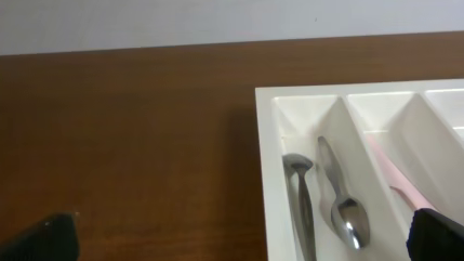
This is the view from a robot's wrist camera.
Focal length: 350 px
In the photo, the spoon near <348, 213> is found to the right of the gripper.
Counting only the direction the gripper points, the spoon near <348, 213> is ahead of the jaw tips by 0.15 meters.
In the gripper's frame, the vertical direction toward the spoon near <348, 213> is down.
